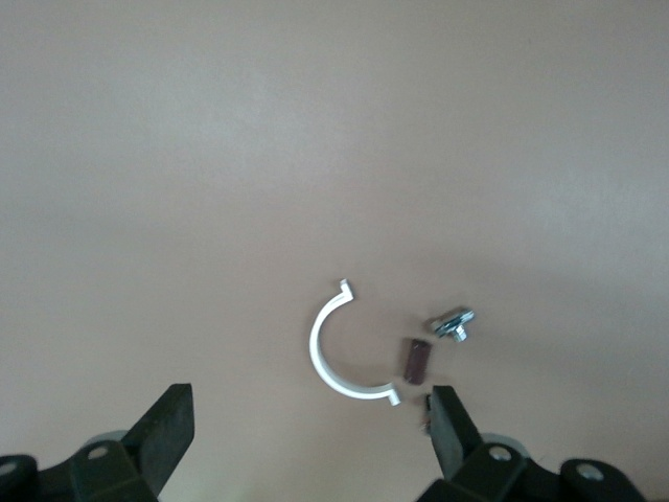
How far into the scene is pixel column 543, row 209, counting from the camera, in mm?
557 mm
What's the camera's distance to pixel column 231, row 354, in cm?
62.5 cm
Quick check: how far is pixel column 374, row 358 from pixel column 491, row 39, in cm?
46.9 cm
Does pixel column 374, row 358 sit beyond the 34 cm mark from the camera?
yes
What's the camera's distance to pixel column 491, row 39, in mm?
527 mm
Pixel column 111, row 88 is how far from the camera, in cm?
57.3 cm
